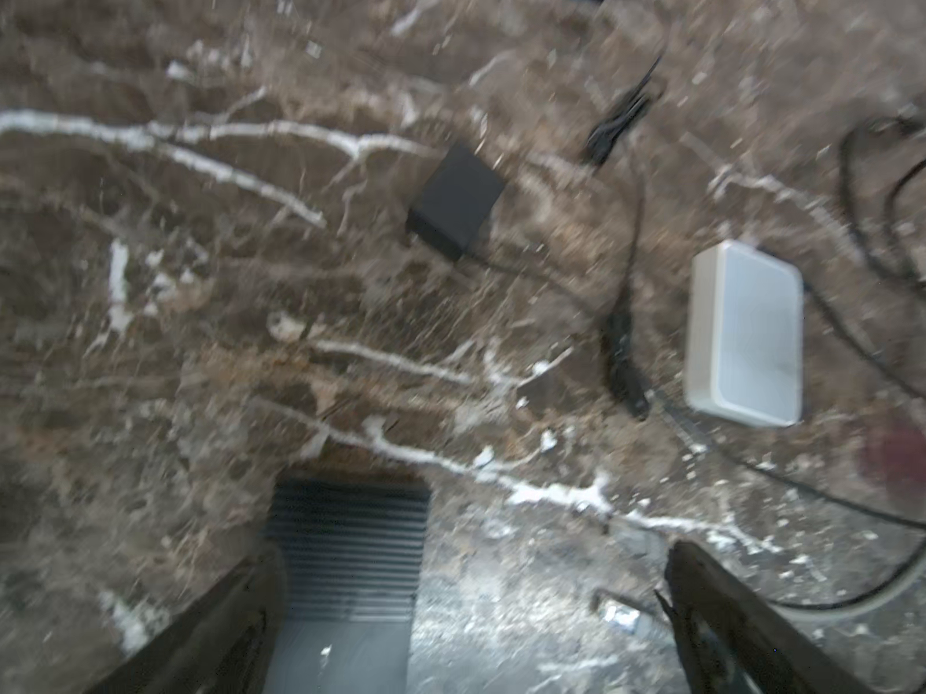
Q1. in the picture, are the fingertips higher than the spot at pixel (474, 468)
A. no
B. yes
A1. A

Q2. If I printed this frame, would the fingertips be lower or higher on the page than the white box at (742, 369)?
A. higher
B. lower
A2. B

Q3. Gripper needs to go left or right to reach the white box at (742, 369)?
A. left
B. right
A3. B

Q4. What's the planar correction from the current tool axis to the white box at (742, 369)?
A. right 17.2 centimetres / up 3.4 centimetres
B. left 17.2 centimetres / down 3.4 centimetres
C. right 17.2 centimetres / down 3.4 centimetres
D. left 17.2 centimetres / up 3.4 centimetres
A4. C

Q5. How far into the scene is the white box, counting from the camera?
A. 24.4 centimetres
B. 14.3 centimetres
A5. A

